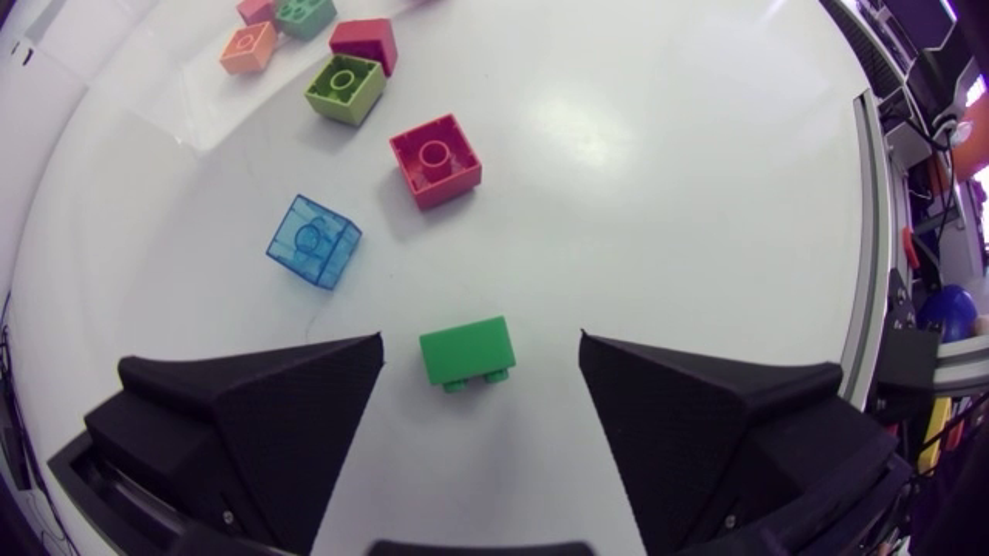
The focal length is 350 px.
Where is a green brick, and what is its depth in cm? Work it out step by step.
Pixel: (469, 354)
Endpoints: (426, 366), (510, 346)
Apparent size = sqrt((510 - 426)^2 + (366 - 346)^2) = 86 px
Actual size ≈ 3.1 cm
Depth = focal length * actual size / apparent size = 350 * 3.1 / 86 = 12.6 cm
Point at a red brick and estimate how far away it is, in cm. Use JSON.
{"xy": [436, 159], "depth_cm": 15.7}
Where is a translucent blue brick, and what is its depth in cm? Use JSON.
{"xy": [314, 241], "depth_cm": 14.0}
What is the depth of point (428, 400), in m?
0.145
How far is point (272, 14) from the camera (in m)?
0.174
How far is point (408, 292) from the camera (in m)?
0.156
